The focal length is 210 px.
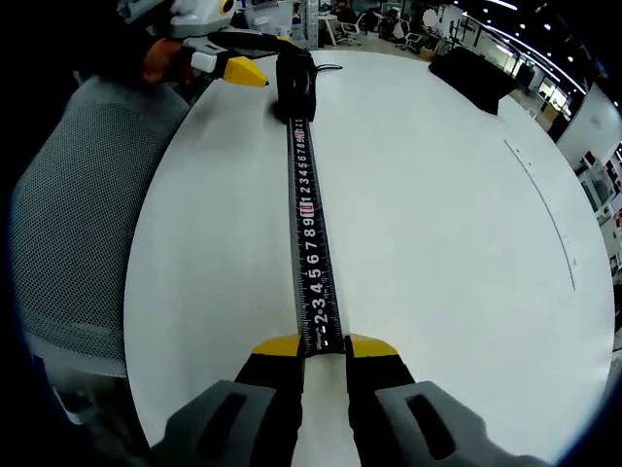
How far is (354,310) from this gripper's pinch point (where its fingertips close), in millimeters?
25

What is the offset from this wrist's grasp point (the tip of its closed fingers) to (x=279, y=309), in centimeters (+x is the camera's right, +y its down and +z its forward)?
(-3.1, -1.3, 0.8)

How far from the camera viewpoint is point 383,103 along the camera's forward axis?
0.247m

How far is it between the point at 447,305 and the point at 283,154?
204 mm

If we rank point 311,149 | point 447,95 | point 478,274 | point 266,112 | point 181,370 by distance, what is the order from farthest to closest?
point 447,95
point 266,112
point 311,149
point 478,274
point 181,370

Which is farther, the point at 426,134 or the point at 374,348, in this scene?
the point at 426,134

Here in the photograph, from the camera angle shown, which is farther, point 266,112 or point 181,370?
point 266,112

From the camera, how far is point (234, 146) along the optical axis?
0.682 ft

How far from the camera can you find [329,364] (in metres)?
0.116

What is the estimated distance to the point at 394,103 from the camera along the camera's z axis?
249 millimetres

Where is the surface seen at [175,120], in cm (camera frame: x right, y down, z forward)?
(-25.7, -21.3, 25.6)

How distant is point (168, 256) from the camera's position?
0.151 metres

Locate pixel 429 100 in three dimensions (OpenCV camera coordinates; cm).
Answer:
(19.5, -24.5, 26.6)

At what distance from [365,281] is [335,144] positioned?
144 mm

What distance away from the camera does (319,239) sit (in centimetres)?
14.1

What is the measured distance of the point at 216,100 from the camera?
277mm

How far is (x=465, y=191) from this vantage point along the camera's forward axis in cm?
17.7

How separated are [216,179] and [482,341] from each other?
289mm

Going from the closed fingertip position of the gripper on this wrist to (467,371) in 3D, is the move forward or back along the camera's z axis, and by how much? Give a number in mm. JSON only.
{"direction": "back", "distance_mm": 20}

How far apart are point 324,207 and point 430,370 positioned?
152 mm

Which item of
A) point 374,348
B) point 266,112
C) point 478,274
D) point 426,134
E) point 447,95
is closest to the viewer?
point 374,348

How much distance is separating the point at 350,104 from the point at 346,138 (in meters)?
0.086

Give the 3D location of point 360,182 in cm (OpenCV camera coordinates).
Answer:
(3.7, -5.1, 17.8)

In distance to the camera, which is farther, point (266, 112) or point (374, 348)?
point (266, 112)

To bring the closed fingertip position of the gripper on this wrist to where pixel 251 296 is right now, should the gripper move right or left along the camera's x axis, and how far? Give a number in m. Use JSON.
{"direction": "left", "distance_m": 0.052}

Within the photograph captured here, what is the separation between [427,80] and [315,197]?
0.453 metres

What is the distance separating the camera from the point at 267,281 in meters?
0.142
